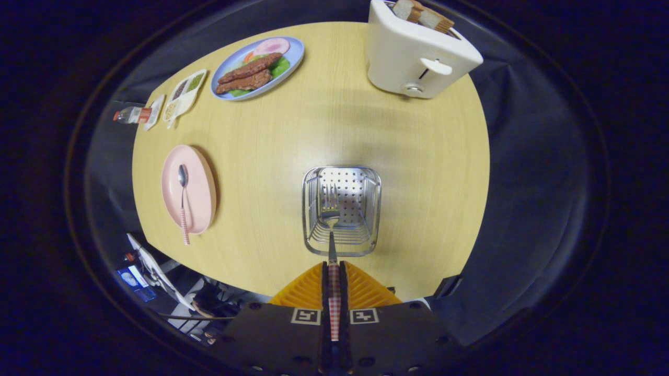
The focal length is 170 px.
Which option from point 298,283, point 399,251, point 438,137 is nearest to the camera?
point 298,283

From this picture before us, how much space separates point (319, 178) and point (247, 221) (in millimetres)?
167

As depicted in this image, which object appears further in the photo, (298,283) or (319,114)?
(319,114)

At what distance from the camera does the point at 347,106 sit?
0.787ft

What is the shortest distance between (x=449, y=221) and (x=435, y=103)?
25.2 centimetres

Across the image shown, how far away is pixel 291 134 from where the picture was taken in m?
0.251

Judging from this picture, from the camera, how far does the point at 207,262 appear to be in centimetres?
30.2

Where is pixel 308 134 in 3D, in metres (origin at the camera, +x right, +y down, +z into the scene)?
(-0.048, -0.106, 0.250)

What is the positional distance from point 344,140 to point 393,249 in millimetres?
228

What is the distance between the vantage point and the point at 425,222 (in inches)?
10.30

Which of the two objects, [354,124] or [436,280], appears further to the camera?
[436,280]

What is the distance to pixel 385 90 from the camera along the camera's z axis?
0.728 feet

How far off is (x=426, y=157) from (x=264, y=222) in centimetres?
30.4

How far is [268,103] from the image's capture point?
0.792 feet

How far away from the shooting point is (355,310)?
63 millimetres

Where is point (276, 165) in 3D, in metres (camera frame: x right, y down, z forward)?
(-0.102, -0.050, 0.259)

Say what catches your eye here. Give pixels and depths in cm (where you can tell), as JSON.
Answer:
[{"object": "wire cutlery holder", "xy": [342, 245]}, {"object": "pink plate", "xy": [201, 192], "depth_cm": 26.4}, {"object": "divided white tray", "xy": [185, 96]}, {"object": "spoon", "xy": [183, 201]}, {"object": "small bottle", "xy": [130, 114]}, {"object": "white toaster", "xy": [413, 57]}]

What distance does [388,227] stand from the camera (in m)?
0.266
